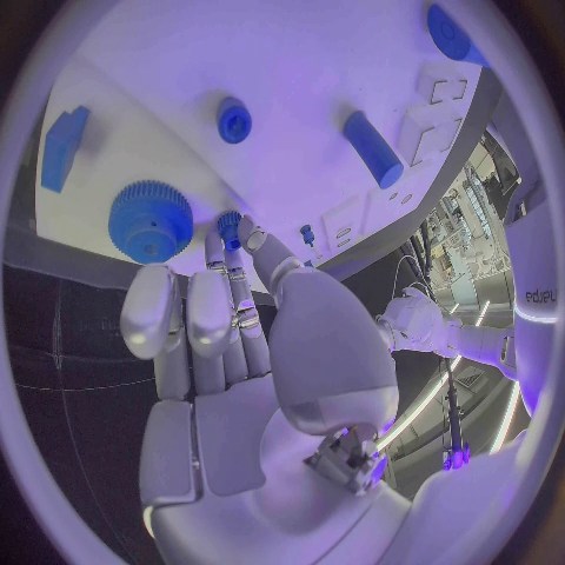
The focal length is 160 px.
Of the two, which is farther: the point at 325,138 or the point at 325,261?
the point at 325,261

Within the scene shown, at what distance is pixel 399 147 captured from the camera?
10.3 cm

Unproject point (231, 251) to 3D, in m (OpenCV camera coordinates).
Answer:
(-0.040, -0.022, 0.137)

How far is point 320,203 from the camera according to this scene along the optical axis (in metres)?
0.152

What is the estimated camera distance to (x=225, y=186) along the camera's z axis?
10.0 cm

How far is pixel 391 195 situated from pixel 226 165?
0.211 m

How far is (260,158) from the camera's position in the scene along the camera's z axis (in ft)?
0.262

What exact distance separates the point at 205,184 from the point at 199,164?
0.014 metres

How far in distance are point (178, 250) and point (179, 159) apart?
60 mm

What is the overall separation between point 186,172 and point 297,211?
105 mm

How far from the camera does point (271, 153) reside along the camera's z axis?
0.079 metres

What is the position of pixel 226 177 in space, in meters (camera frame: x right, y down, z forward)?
(-0.029, -0.049, 0.082)

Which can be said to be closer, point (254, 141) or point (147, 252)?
point (254, 141)

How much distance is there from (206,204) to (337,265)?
14.72 inches

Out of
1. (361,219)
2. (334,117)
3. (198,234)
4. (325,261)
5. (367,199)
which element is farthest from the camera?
(325,261)

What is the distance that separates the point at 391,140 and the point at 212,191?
15.2 centimetres

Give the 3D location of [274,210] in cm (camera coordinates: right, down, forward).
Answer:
(-0.2, -5.1, 13.4)

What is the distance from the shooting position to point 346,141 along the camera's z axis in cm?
8.3

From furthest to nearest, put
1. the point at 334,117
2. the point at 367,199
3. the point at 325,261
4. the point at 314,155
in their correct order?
the point at 325,261 → the point at 367,199 → the point at 314,155 → the point at 334,117

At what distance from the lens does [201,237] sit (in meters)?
0.131

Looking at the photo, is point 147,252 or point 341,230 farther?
point 341,230

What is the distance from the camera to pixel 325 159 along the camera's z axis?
0.311 feet

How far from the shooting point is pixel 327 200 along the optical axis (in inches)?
6.00
